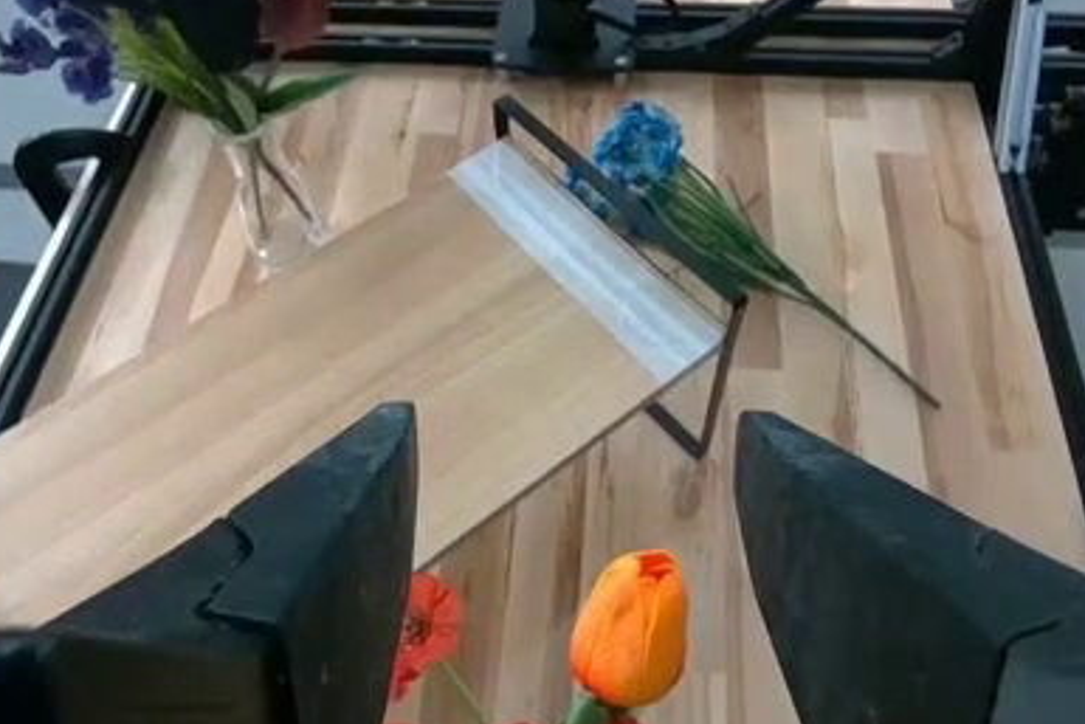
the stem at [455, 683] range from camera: 21.1 inches
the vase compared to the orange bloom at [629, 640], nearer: The orange bloom
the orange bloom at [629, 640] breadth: 1.2 inches
